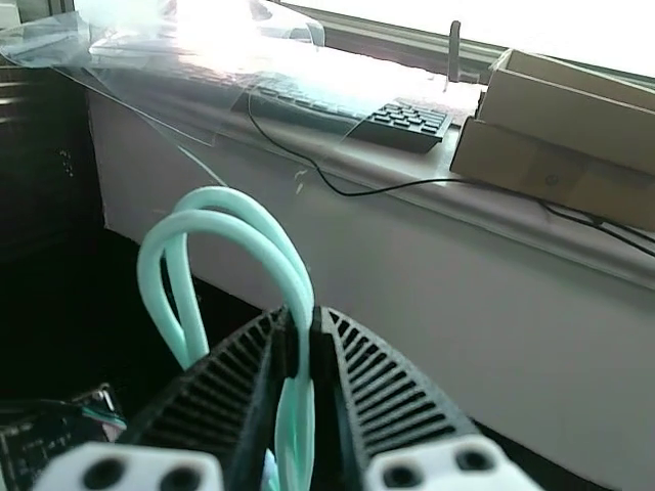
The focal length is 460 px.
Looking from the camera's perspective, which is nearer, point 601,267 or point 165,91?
point 601,267

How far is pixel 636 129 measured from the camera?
0.330 m

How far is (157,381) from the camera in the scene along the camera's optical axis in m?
0.533

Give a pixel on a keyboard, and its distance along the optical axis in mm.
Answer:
[348,102], 477 mm

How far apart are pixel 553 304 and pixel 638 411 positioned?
0.428ft

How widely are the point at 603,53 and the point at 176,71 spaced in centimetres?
59.7

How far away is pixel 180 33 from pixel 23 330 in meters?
0.416

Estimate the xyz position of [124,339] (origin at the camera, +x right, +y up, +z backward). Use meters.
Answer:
(-0.270, -0.117, -0.582)

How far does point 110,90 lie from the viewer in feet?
1.652

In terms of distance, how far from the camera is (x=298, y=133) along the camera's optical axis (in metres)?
0.450

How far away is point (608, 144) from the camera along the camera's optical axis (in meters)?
0.343

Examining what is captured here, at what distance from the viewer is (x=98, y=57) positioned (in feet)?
1.620

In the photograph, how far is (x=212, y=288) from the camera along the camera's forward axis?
0.693 metres

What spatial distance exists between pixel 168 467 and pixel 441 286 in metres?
0.431

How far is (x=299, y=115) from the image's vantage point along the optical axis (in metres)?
0.458

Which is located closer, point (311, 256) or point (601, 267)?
point (601, 267)

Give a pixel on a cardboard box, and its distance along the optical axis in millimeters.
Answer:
(559, 123), 351 millimeters

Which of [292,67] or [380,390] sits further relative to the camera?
[292,67]

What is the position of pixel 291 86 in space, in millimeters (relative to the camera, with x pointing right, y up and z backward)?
(-52, 173, -500)
